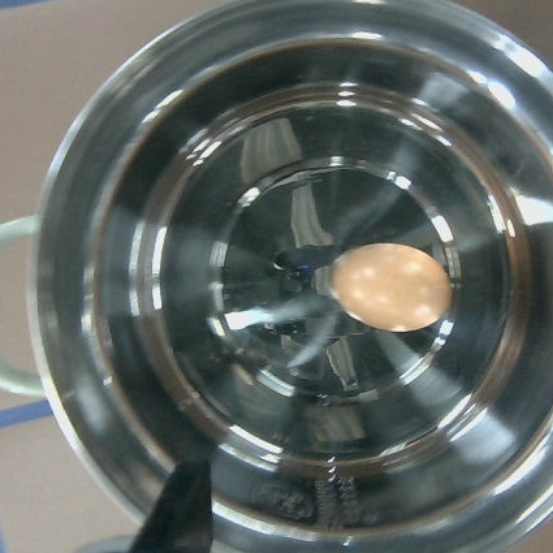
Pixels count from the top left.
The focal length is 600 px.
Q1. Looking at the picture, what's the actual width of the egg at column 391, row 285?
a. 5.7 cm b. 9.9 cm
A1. a. 5.7 cm

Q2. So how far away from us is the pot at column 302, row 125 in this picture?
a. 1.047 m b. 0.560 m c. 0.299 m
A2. c. 0.299 m

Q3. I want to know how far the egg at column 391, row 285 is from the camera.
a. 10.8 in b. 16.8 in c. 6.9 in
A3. a. 10.8 in

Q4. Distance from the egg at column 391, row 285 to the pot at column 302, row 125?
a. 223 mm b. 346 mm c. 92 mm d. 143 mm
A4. c. 92 mm

